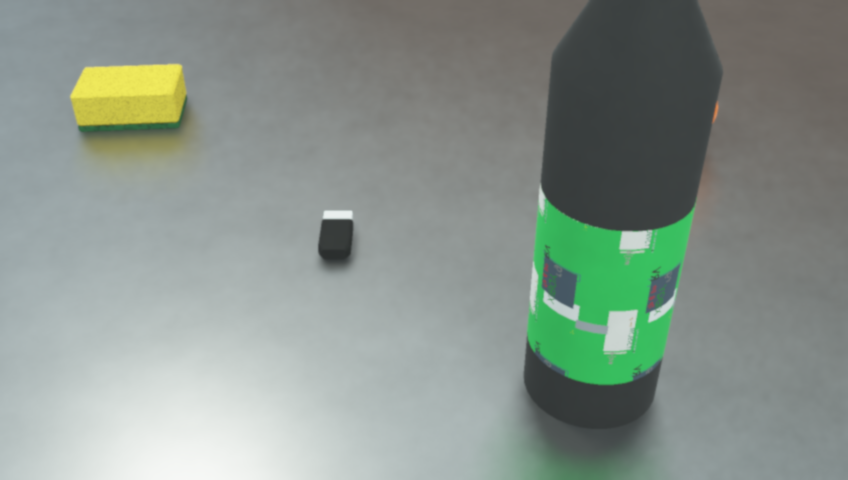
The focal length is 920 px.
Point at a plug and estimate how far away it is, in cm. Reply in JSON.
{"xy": [336, 235], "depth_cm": 72.7}
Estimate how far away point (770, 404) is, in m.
0.599
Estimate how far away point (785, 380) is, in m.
0.616
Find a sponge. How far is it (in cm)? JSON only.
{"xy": [129, 98], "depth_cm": 86.8}
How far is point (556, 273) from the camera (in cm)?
52.8
